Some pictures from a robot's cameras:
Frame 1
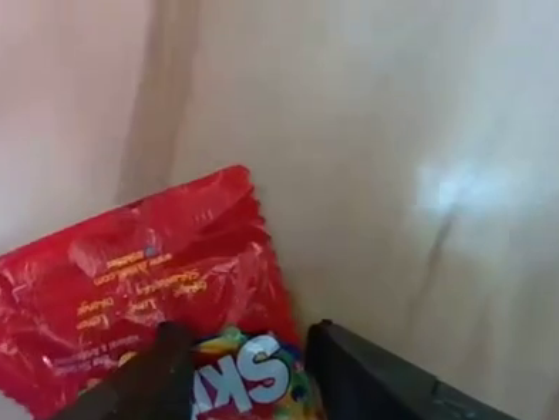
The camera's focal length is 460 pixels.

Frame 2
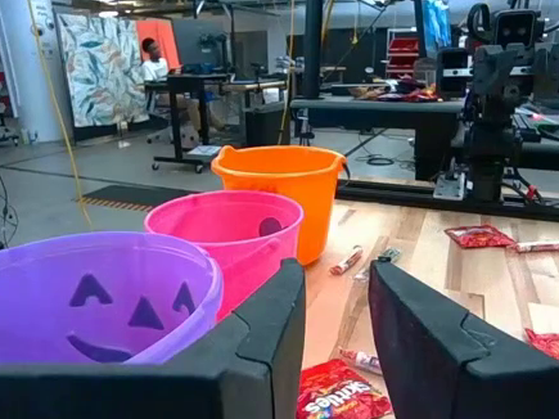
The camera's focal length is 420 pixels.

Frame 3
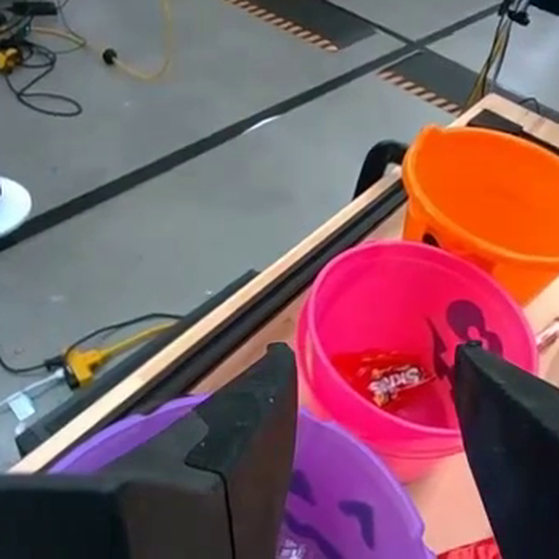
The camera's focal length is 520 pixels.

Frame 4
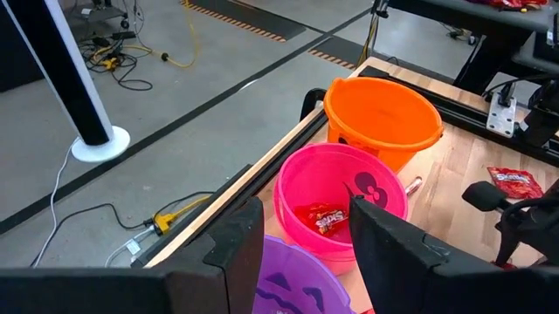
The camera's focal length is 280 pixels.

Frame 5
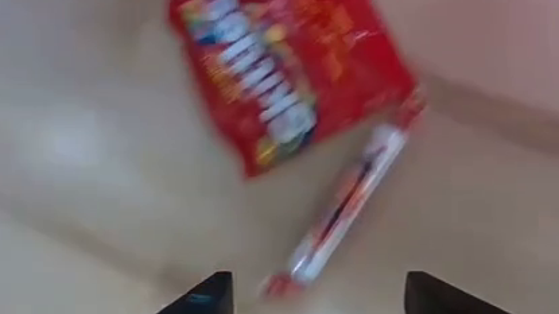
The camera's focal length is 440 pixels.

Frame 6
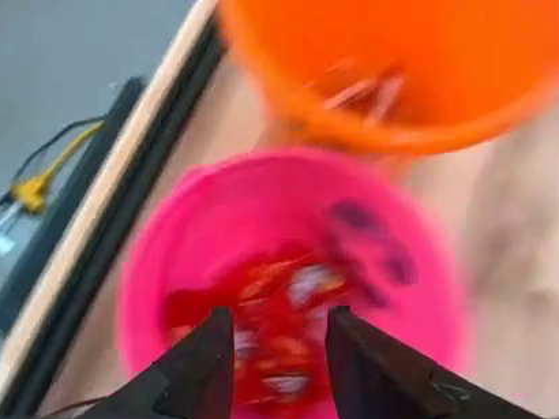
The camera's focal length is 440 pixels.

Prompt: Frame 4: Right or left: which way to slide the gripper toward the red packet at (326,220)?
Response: From what I can see, right.

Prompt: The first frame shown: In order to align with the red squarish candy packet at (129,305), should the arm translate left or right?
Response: Should be left.

